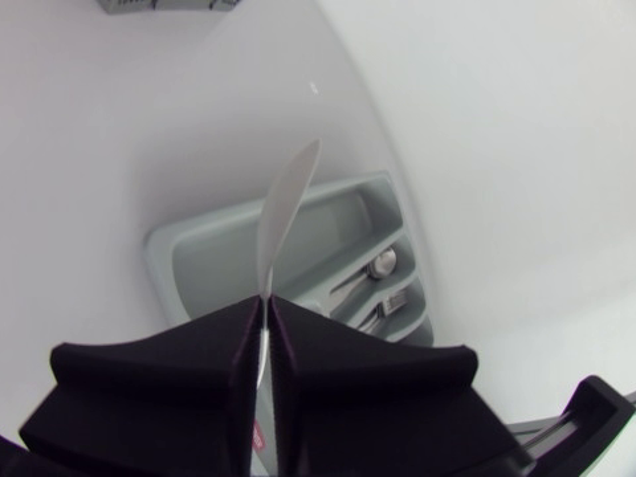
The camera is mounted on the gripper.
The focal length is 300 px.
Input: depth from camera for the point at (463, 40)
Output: 51.5 cm
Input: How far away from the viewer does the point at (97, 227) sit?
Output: 16.1 cm
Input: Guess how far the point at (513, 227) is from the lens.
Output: 58.9 cm
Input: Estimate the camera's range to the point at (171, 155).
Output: 22.1 cm
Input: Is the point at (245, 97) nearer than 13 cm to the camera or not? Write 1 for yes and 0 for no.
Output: 0
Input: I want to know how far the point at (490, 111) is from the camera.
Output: 54.4 cm
